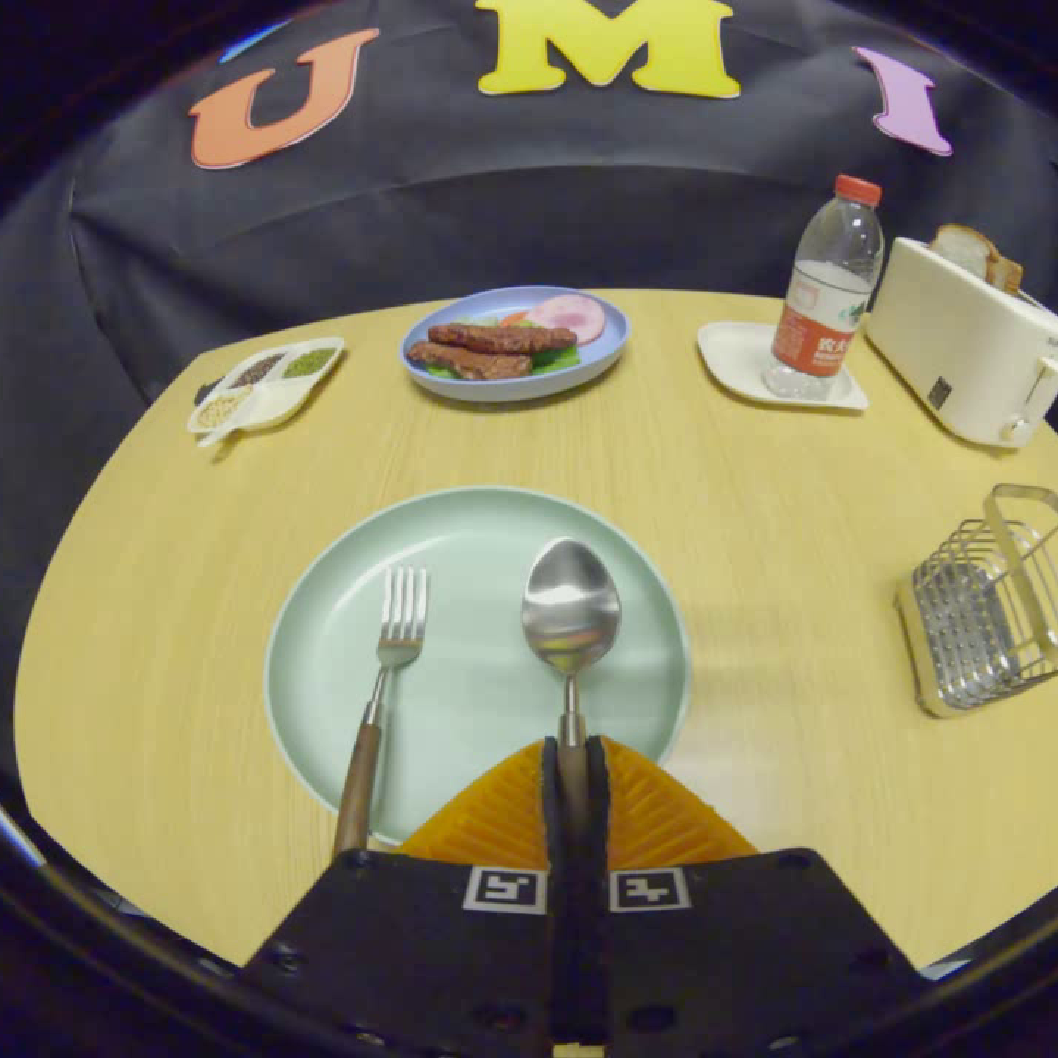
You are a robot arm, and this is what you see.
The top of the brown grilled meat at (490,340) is 41 millimetres above the table.
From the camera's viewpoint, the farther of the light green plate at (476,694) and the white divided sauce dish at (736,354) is the white divided sauce dish.
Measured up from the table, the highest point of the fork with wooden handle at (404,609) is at 53 millimetres.
